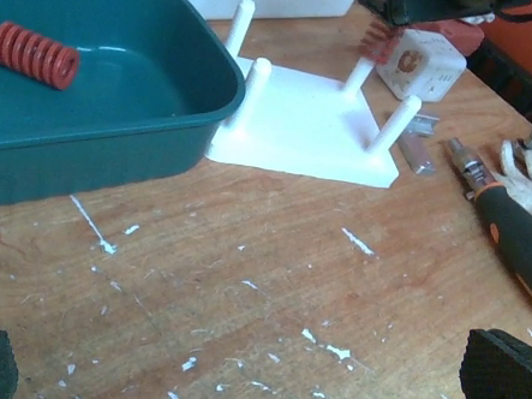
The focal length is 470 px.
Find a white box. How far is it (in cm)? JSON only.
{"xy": [424, 65], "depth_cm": 45.8}
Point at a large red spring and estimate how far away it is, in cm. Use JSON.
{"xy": [18, 49], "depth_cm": 30.9}
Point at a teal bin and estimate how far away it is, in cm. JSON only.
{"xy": [118, 109], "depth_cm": 33.5}
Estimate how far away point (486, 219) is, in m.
0.39
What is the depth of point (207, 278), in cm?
27.2
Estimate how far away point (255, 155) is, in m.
0.34
